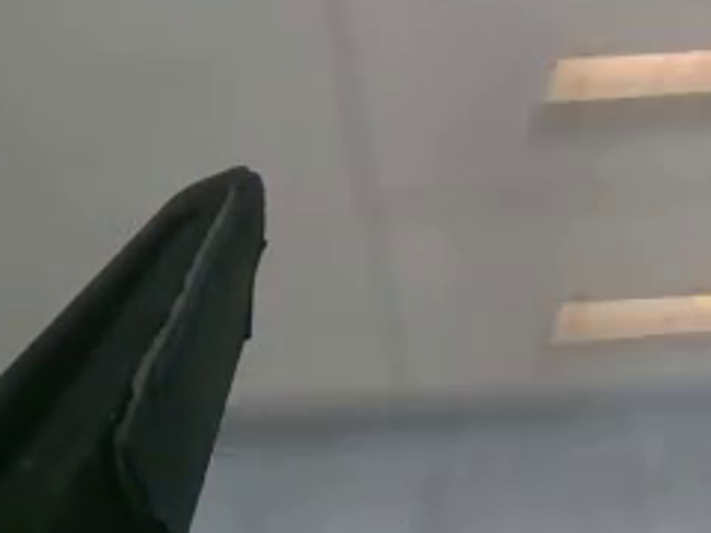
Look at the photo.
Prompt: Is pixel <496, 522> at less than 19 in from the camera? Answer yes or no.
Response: No.

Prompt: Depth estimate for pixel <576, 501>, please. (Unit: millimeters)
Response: 822 mm.

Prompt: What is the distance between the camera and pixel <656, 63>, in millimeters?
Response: 630 mm.

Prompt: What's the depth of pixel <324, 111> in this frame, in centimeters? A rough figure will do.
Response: 68 cm.

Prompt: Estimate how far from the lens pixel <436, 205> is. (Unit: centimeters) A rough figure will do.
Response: 73 cm.

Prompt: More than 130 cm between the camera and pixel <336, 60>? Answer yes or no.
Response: No.

